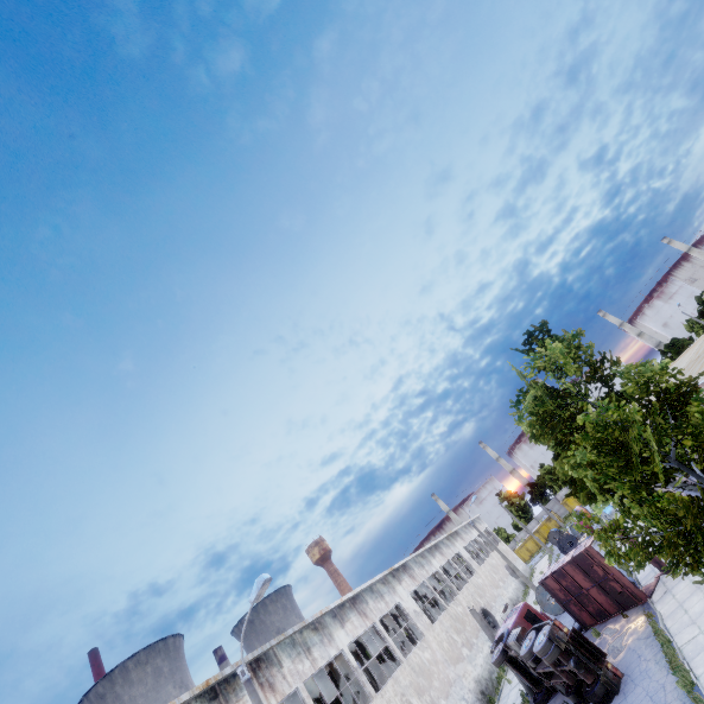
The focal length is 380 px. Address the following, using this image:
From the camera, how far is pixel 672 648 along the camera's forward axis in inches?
532

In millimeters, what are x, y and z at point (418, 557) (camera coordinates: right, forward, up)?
(6163, 34887, -19066)

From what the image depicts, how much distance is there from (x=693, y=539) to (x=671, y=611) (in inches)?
494

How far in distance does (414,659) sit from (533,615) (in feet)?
25.6

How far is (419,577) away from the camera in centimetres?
3201

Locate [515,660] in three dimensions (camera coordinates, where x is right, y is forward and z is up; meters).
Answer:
(8.56, 19.63, -16.16)

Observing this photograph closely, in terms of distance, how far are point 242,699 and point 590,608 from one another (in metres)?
18.5

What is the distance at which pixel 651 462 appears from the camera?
827 cm

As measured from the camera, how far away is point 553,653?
15235mm

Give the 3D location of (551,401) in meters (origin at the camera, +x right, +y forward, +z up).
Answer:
(4.88, 9.29, -1.24)

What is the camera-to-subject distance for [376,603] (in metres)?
25.4

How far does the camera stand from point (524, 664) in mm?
19272

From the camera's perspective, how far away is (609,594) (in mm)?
19674

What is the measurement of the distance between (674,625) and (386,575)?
60.8ft

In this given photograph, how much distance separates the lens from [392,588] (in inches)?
1107

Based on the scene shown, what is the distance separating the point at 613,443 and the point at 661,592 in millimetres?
15425

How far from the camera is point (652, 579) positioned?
19.7m

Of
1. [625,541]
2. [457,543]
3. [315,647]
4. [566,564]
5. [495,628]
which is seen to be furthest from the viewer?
[457,543]

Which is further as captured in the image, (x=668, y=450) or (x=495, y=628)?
(x=495, y=628)

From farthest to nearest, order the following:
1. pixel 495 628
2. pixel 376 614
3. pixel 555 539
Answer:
pixel 555 539 → pixel 495 628 → pixel 376 614

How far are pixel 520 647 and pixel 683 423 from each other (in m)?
15.7

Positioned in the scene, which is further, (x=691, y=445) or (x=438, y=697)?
(x=438, y=697)

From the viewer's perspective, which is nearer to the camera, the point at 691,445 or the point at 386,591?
the point at 691,445
